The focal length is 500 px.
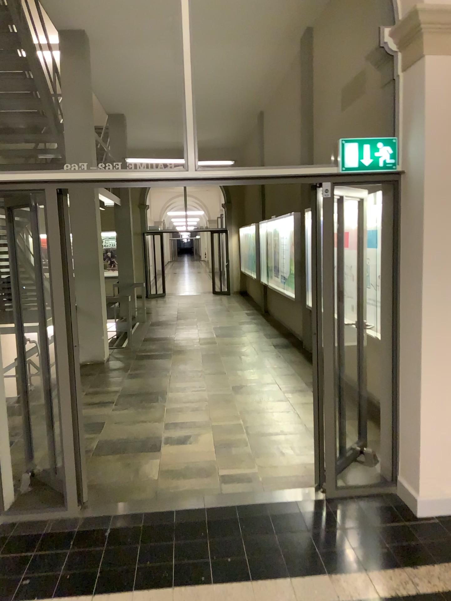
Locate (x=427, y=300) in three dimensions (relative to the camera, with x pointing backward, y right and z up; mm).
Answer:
(-3002, 1224, -40)

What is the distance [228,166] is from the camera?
308 cm

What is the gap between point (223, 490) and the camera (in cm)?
351

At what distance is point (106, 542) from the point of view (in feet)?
9.58

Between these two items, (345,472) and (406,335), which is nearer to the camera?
(406,335)

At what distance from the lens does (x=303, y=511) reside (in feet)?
10.5

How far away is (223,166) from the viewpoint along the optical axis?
10.2 feet

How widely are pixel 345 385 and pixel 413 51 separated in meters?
2.27

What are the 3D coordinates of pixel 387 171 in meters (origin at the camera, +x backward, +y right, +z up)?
(-3.11, 1.02, 0.77)

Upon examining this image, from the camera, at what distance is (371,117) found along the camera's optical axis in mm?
3578

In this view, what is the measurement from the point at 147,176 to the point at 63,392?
4.82 feet

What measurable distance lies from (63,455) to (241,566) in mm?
1426

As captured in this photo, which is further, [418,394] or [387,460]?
[387,460]

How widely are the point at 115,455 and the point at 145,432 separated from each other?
0.50m

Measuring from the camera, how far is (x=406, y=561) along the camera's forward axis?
105 inches

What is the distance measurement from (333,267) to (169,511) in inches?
78.1

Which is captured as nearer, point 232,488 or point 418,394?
point 418,394

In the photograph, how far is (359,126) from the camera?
3797 mm

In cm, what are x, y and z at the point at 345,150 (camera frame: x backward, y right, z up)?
(-309, 75, 89)

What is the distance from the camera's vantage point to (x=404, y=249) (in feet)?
10.2

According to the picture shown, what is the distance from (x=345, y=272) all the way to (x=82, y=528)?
7.80 feet
